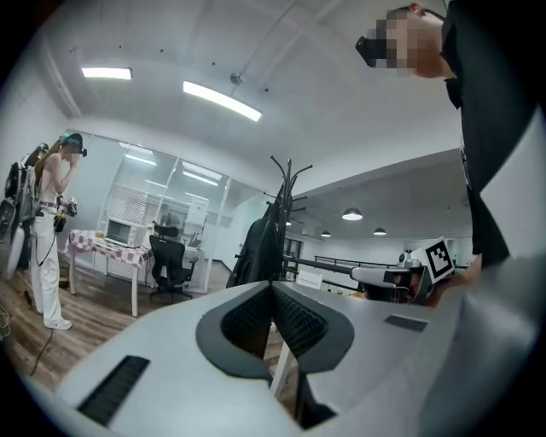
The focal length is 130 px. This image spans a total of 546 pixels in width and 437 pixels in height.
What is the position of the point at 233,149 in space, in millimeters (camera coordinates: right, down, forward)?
(-812, -1523, 2615)

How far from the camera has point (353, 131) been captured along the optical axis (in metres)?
1.619

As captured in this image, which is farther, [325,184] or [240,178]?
[240,178]

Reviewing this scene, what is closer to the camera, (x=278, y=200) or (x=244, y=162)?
(x=278, y=200)

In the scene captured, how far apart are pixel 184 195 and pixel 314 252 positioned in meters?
7.136

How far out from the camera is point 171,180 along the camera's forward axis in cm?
190.6

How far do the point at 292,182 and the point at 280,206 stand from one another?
188mm

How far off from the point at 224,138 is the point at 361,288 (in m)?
3.424

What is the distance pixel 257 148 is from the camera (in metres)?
2.706

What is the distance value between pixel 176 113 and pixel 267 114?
1885 millimetres

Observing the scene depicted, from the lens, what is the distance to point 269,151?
9.056ft

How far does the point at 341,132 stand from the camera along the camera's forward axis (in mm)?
1824

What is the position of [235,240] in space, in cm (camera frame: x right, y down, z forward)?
(-80.5, 52.3, 297.4)

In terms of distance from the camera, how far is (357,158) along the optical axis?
1483mm

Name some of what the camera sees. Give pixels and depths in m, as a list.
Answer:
- bag [257, 247]: 0.629 m
- rack [287, 184]: 0.836 m

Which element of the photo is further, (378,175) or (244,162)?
(244,162)

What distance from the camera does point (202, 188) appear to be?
7.387 ft

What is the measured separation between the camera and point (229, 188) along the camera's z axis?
2637mm
